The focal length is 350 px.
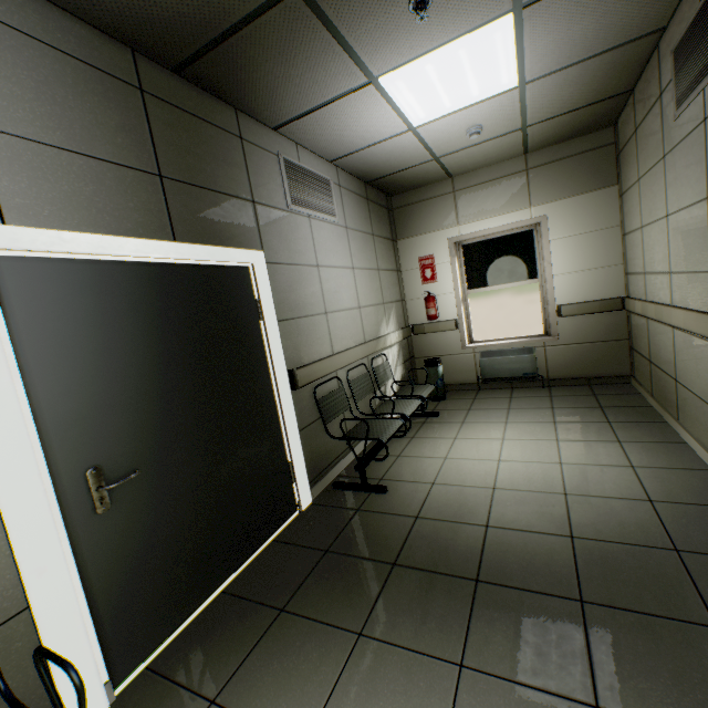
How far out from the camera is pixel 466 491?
9.49ft

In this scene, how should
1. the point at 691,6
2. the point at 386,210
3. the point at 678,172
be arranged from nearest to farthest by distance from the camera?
the point at 691,6 → the point at 678,172 → the point at 386,210

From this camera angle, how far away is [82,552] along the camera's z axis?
1.61m

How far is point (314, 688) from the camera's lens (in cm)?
157

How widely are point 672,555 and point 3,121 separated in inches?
153

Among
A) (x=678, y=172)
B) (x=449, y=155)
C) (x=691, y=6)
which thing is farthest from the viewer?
(x=449, y=155)

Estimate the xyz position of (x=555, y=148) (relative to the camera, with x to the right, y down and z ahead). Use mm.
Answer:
(2682, -2726, 4703)

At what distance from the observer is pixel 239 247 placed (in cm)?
268

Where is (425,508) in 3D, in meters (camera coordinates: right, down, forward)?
(0.56, 1.20, 2.76)

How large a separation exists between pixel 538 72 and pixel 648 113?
1.19m

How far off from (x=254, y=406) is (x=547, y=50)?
137 inches

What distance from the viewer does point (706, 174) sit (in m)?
2.33

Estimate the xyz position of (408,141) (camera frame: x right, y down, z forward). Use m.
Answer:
(0.59, -2.30, 3.83)

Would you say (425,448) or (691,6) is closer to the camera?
(691,6)

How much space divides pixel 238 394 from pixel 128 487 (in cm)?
87

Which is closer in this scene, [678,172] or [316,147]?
[678,172]

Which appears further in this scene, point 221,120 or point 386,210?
point 386,210

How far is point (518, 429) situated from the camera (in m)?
3.93

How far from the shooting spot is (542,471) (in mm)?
2996

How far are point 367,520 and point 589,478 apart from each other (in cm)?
177

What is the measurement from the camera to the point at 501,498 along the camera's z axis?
2723 millimetres

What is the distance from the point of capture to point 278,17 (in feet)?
6.54

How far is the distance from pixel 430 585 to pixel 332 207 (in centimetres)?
363
